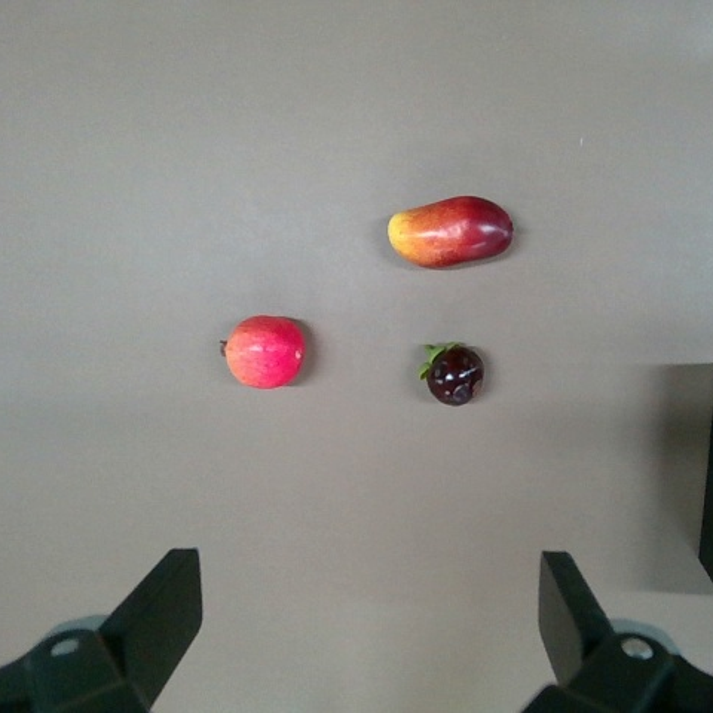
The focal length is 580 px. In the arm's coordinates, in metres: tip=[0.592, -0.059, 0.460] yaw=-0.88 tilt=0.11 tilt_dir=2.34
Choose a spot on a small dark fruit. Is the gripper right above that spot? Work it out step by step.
Small dark fruit: pixel (452, 370)
Spot straight below the gripper: (440, 384)
Error right in the picture: about 0.011 m
Error up in the picture: about 0.014 m
Picture right, in the arm's axes = (cos(yaw), sin(yaw)) = (cos(-0.88), sin(-0.88)) = (0.637, -0.771)
Picture up, in the arm's axes = (-sin(yaw), cos(yaw)) = (0.771, 0.637)
Move = error right * picture right + error up * picture up = 0.011 * (0.637, -0.771) + 0.014 * (0.771, 0.637) = (0.018, 0.000) m
New position = tip + move = (0.592, -0.059) + (0.018, 0.000) = (0.610, -0.059) m
Length of the move = sqrt(0.018^2 + 0.000^2) = 0.018 m
Lined up (within 0.02 m)? 0.018 < 0.02, so yes
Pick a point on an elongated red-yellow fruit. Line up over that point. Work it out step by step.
Elongated red-yellow fruit: pixel (465, 229)
Spot straight below the gripper: (440, 384)
Error right in the picture: about 0.026 m
Error up in the picture: about 0.150 m
Picture right, in the arm's axes = (cos(yaw), sin(yaw)) = (cos(-0.88), sin(-0.88)) = (0.637, -0.771)
Picture up, in the arm's axes = (-sin(yaw), cos(yaw)) = (0.771, 0.637)
Move = error right * picture right + error up * picture up = 0.026 * (0.637, -0.771) + 0.150 * (0.771, 0.637) = (0.132, 0.076) m
New position = tip + move = (0.592, -0.059) + (0.132, 0.076) = (0.724, 0.017) m
Length of the move = sqrt(0.132^2 + 0.076^2) = 0.152 m
Lined up before moving (within 0.02 m)? 0.152 >= 0.02, so no
